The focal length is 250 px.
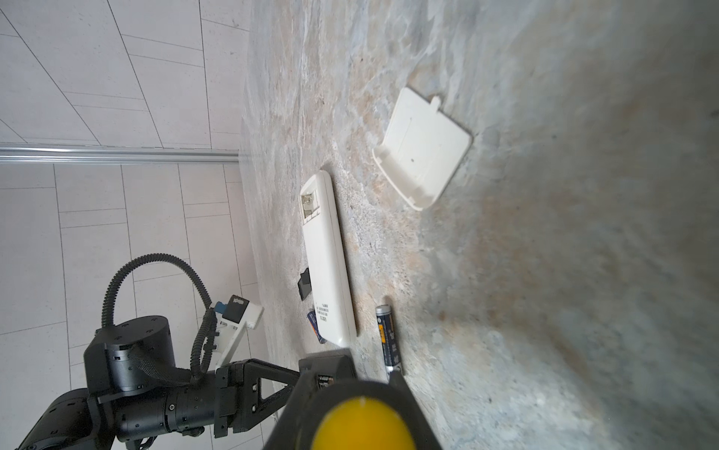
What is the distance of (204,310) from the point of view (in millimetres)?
714

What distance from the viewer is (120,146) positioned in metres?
0.68

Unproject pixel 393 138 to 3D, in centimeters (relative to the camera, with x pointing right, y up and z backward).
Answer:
(2.5, 5.2, -13.5)

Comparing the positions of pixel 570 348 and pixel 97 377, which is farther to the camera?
pixel 97 377

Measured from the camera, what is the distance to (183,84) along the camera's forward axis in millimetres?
540

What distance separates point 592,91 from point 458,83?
0.146 feet

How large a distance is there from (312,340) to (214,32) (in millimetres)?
522

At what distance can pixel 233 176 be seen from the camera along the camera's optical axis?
2.660 feet

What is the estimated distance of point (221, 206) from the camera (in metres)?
0.78

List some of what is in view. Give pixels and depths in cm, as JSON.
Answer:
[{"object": "screwdriver", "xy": [361, 425], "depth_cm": 6.5}, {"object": "white remote", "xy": [327, 257], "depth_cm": 19.6}]

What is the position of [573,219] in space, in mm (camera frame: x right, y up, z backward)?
(66, 6, -74)

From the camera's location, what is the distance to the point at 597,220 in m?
0.07

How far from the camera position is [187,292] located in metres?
0.71

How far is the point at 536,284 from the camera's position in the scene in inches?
3.32

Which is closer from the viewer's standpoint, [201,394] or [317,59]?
[317,59]

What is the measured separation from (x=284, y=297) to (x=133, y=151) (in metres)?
0.63

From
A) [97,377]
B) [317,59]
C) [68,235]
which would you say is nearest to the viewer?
[317,59]

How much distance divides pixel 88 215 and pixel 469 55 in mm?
902
